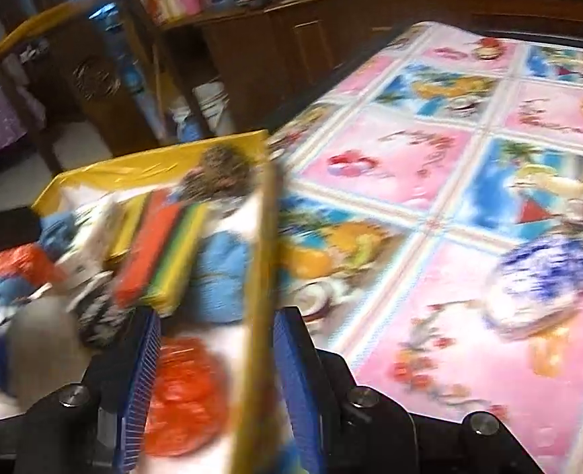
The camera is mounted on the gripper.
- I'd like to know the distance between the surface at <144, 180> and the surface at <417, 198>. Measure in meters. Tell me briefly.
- Best guess: 0.258 meters.
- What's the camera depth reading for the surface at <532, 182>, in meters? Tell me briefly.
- About 0.294 meters.
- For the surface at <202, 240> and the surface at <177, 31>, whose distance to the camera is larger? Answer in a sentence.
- The surface at <177, 31> is farther.
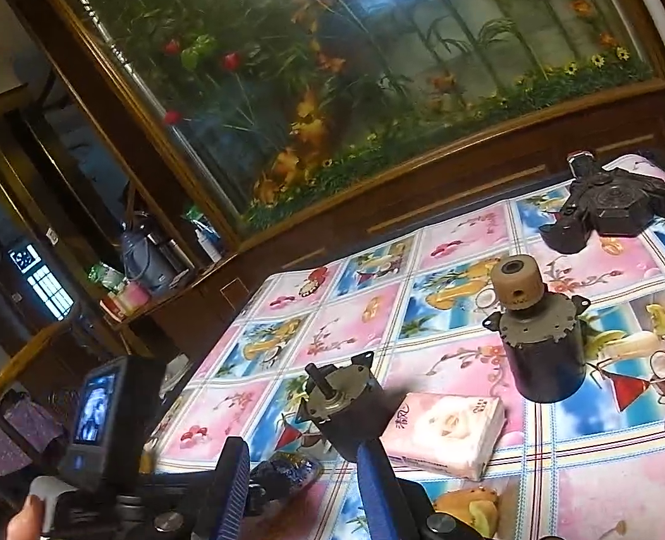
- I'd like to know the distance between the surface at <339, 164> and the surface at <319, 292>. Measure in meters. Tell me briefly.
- Best guess: 0.885 meters.
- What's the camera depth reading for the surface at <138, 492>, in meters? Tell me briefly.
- About 0.164 meters.
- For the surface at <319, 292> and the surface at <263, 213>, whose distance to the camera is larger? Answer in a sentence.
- The surface at <263, 213> is farther.
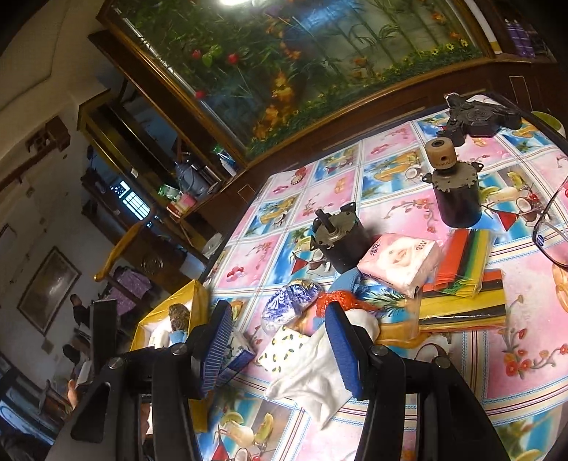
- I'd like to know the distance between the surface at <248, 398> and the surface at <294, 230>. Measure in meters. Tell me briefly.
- Best guess: 0.308 meters.
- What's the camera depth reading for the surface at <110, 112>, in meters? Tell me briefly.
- About 1.687 meters.
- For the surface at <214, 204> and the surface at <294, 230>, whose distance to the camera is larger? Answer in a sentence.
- The surface at <214, 204> is farther.
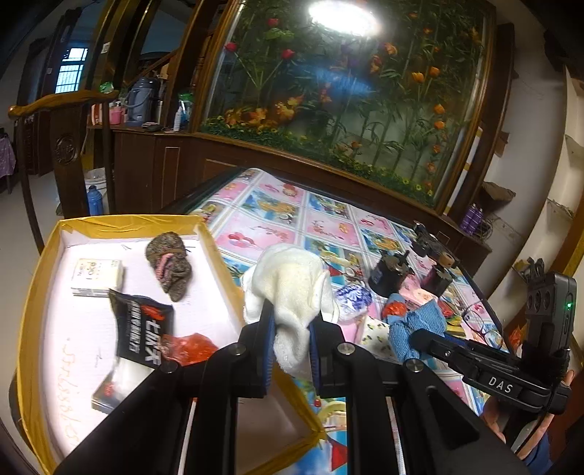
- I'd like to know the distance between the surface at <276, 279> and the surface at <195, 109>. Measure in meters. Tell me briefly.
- Best guess: 1.535 meters.
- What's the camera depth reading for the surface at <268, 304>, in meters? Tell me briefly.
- About 0.110 meters.
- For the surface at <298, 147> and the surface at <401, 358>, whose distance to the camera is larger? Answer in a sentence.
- The surface at <298, 147> is farther.
